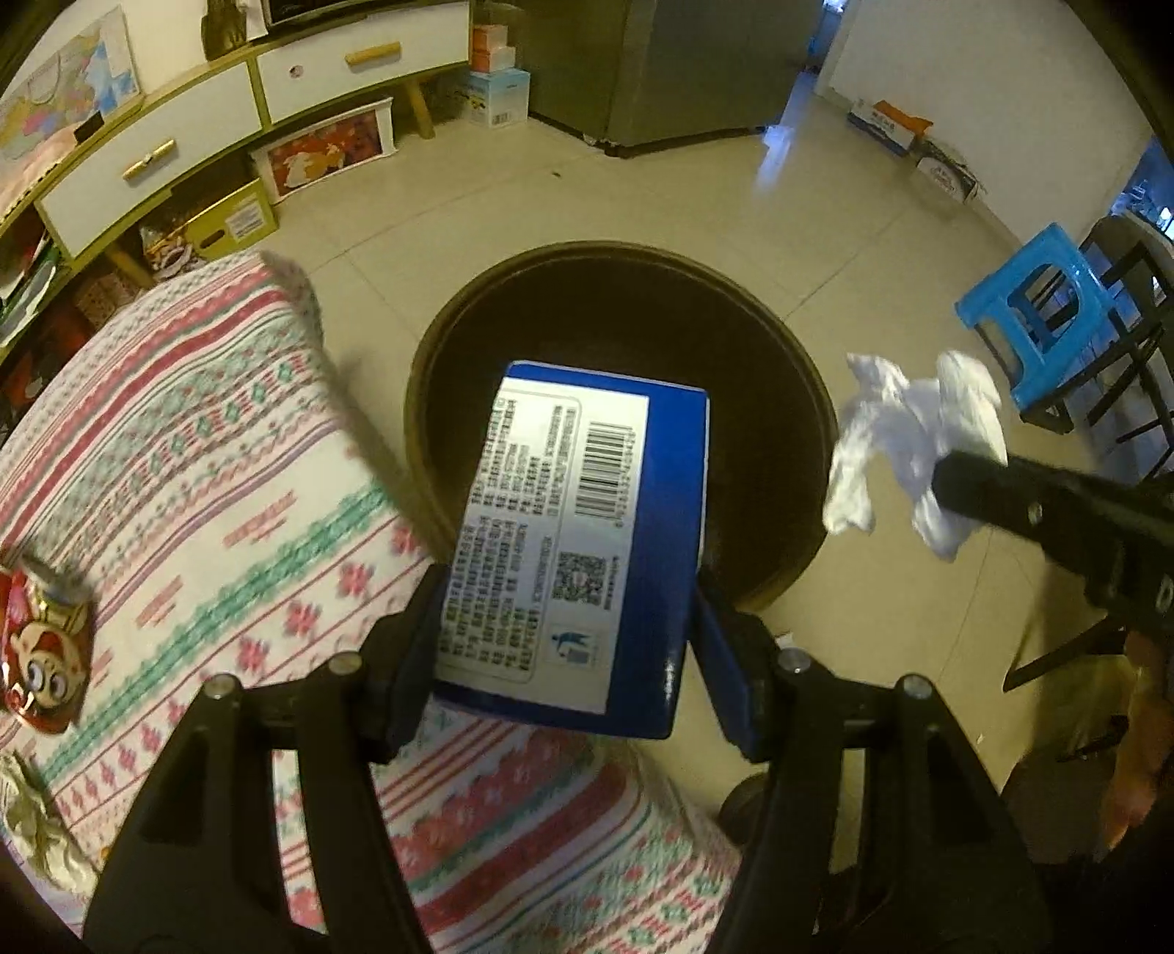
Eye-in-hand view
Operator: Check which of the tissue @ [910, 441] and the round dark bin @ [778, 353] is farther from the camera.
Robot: the round dark bin
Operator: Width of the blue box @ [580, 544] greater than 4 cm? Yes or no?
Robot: yes
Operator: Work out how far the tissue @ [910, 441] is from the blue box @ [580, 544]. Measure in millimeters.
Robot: 111 mm
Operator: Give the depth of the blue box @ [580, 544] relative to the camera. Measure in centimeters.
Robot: 10.0 cm
